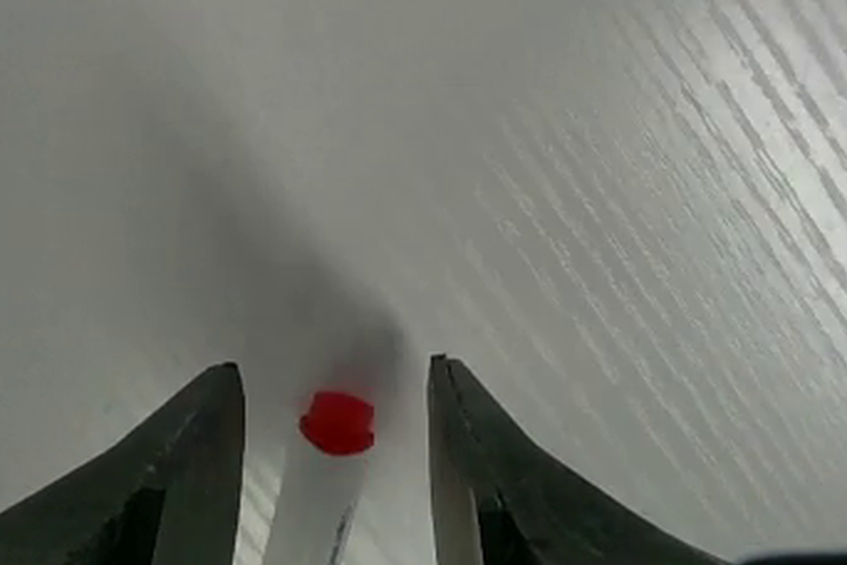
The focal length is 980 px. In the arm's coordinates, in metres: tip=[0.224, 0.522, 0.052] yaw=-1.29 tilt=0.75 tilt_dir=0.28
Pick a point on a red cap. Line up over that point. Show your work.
Red cap: pixel (340, 422)
Where the gripper would land: (338, 358)
Error right in the image ≈ 0.000 m
Error up in the image ≈ -0.010 m
Image right, in the arm's axes = (cos(yaw), sin(yaw)) = (cos(-1.29), sin(-1.29)) = (0.277, -0.961)
Image up, in the arm's axes = (-sin(yaw), cos(yaw)) = (0.961, 0.277)
Move = error right × image right + error up × image up = 0.000 × (0.277, -0.961) + (-0.010) × (0.961, 0.277) = (-0.010, -0.003) m
Goal = tip + move = (0.224, 0.522) + (-0.010, -0.003) = (0.214, 0.519) m
Distance to move = √((-0.010)² + (-0.003)²) = 0.010 m
Lined up before the move (within 0.02 m)? 0.010 < 0.02, so yes
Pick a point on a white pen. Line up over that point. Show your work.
White pen: pixel (323, 477)
Where the gripper would land: (338, 358)
Error right in the image ≈ -0.004 m
Error up in the image ≈ -0.022 m
Image right, in the arm's axes = (cos(yaw), sin(yaw)) = (cos(-1.29), sin(-1.29)) = (0.277, -0.961)
Image up, in the arm's axes = (-sin(yaw), cos(yaw)) = (0.961, 0.277)
Move = error right × image right + error up × image up = -0.004 × (0.277, -0.961) + (-0.022) × (0.961, 0.277) = (-0.022, -0.002) m
Goal = tip + move = (0.224, 0.522) + (-0.022, -0.002) = (0.202, 0.520) m
Distance to move = √((-0.022)² + (-0.002)²) = 0.022 m
Lined up before the move (within 0.02 m)? 0.022 ≥ 0.02, so no
